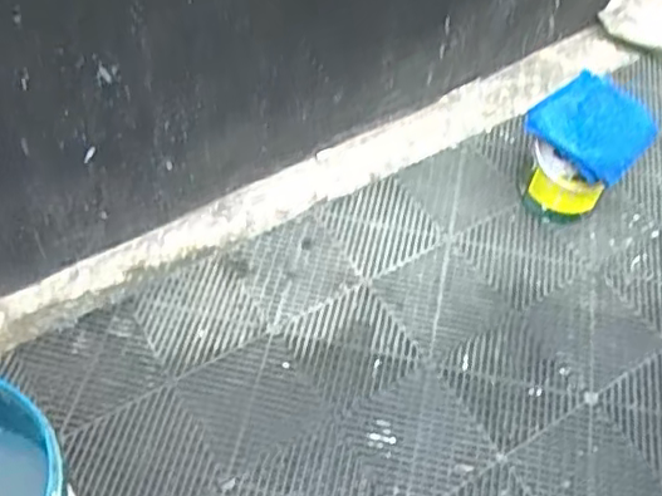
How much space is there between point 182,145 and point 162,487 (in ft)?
2.008

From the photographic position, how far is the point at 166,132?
1.351 m

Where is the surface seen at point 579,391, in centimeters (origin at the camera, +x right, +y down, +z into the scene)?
(43.3, 24.9, 130.3)

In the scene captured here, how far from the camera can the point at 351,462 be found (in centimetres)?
121.3

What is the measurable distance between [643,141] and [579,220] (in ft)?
0.745

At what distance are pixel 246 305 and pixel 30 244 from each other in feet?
1.293

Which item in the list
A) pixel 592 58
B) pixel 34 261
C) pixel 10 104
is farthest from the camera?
pixel 592 58

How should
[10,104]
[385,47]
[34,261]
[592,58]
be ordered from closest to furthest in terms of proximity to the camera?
[10,104] → [34,261] → [385,47] → [592,58]

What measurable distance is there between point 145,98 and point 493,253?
2.381 ft

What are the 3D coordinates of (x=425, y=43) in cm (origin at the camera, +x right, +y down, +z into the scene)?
(20.2, -43.8, 159.6)

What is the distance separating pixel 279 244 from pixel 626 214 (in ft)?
2.402

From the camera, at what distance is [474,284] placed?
4.727 feet

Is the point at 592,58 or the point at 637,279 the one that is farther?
the point at 592,58

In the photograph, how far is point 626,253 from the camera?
1.508 meters

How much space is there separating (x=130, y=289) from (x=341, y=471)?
1.740ft

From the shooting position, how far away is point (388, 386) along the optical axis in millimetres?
1299

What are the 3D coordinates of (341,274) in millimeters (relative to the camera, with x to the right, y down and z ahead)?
(19, 51, 1438)

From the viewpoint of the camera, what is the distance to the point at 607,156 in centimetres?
134.1

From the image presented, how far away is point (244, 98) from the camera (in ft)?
4.675

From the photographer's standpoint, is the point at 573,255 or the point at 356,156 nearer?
the point at 573,255

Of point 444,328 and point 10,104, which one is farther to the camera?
point 444,328

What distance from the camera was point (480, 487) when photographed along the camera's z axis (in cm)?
119.7

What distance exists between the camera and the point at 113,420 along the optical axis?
49.16 inches
